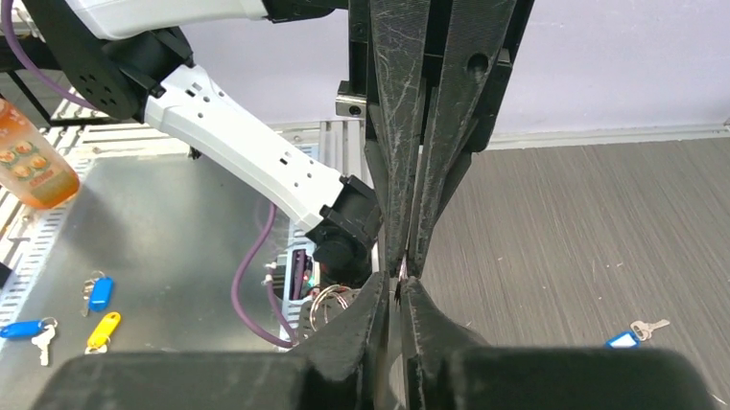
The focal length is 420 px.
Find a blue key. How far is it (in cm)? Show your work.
Position in the image: (103, 287)
Edges: (94, 311), (106, 277)
Size in the image = √((106 - 94)² + (311 - 277)²) = 36 px
Real size ≈ 4.6 cm
Depth = focal length · real size / size in the image = 420 · 4.6 / 36 = 53.7 cm
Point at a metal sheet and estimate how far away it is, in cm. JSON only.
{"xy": [159, 229], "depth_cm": 60.4}
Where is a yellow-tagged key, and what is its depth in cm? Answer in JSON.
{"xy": [100, 337], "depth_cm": 49.7}
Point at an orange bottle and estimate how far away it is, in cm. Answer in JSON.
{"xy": [37, 176], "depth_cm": 57.3}
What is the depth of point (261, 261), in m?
0.574
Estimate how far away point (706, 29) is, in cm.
65.4
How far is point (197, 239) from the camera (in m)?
0.594
